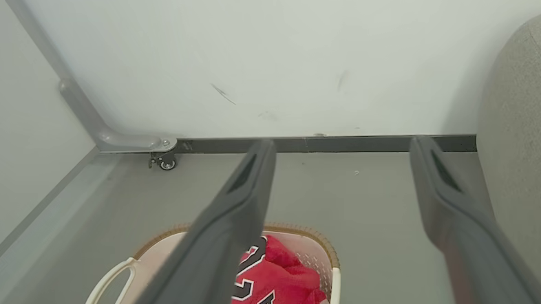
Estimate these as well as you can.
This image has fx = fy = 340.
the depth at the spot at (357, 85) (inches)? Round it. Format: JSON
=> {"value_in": 25}
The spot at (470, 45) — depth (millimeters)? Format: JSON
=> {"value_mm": 501}
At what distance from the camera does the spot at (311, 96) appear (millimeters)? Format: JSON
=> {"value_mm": 676}
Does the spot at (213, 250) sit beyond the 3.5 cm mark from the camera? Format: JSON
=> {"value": true}
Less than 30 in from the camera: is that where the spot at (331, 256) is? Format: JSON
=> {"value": true}
